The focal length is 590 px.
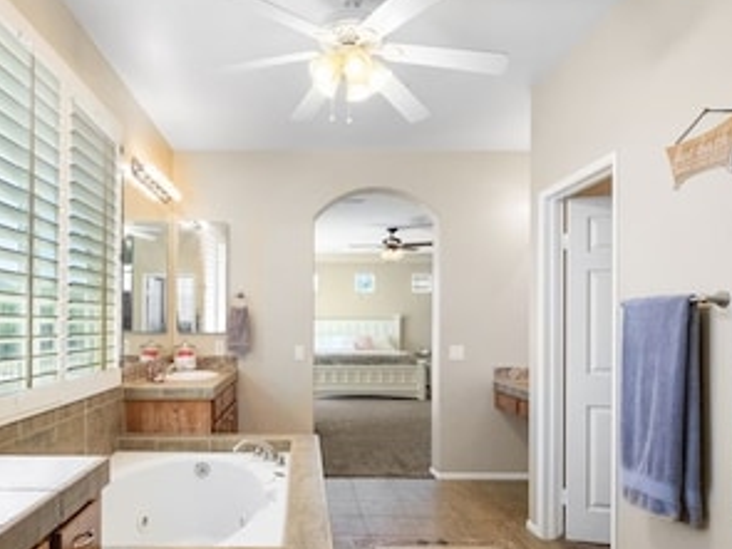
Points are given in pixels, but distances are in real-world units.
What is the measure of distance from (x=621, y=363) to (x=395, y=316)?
829 cm

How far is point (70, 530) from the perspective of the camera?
1294mm

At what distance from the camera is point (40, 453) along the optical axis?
6.86ft

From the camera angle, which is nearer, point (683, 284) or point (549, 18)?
point (683, 284)

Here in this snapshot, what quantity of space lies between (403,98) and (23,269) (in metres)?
1.77

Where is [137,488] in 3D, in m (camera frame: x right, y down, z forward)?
(-1.13, 1.05, 2.64)

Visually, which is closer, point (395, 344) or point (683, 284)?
point (683, 284)

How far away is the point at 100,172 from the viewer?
2.86m

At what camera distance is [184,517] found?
9.16ft

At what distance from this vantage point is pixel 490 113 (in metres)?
4.09

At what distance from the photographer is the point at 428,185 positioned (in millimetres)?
4799

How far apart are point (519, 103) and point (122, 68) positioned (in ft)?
7.83

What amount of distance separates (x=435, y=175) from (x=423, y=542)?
2.77 meters

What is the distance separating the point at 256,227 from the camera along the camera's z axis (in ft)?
15.0

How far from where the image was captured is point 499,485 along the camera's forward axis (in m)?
4.47

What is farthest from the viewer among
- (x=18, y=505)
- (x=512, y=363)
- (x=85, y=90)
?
(x=512, y=363)

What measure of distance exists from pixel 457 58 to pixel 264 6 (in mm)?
823

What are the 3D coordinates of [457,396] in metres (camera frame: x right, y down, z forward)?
(0.67, 0.98, 4.64)

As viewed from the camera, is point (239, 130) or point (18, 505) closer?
point (18, 505)

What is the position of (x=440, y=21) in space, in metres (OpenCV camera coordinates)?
(0.30, -1.14, 2.90)

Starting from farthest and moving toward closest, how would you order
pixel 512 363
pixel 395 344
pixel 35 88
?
pixel 395 344 → pixel 512 363 → pixel 35 88

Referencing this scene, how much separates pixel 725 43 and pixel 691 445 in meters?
1.38

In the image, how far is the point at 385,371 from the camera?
9.86 m
